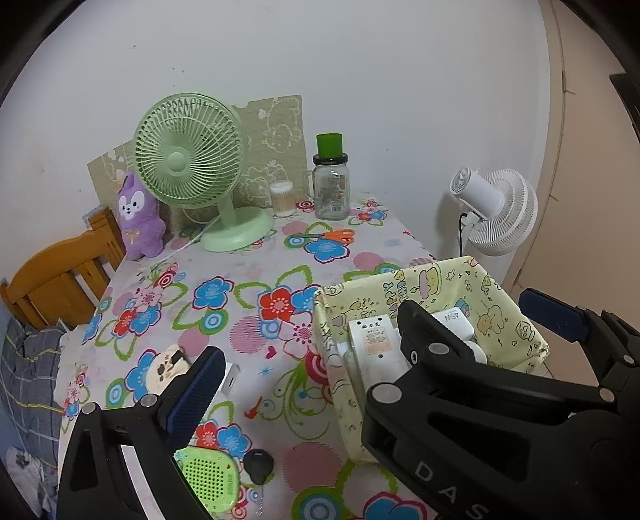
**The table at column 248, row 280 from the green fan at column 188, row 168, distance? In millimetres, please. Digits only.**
211

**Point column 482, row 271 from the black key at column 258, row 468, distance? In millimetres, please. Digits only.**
314

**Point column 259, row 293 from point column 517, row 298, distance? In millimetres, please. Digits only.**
1329

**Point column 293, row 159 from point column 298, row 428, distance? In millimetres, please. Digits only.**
564

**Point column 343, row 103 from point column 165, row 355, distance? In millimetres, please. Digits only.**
631

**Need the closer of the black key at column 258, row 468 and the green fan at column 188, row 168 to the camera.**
black key

